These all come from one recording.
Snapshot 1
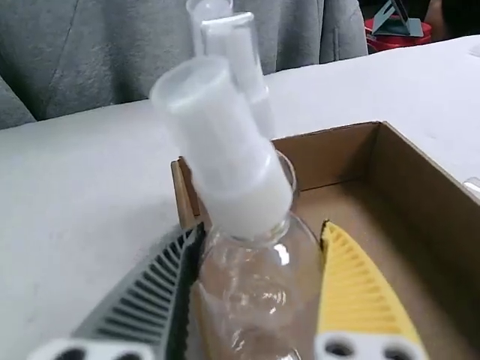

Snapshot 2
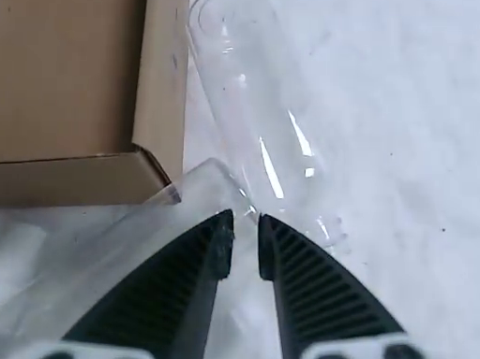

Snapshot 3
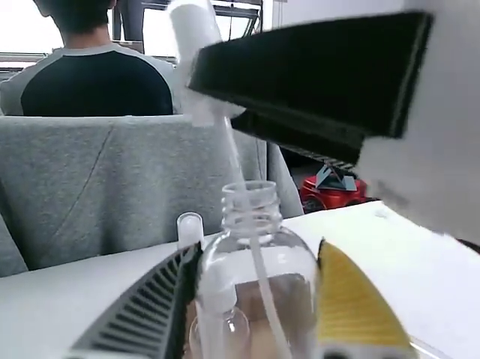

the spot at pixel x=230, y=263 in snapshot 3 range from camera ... 10.7 cm.
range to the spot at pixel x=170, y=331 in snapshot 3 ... 8.6 cm.
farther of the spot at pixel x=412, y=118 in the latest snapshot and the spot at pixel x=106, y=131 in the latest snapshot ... The spot at pixel x=106, y=131 in the latest snapshot.
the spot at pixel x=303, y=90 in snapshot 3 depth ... 8.5 cm.
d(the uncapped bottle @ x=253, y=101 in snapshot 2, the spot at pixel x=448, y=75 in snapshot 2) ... 9.5 cm.
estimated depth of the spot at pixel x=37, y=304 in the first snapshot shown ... 20.7 cm.
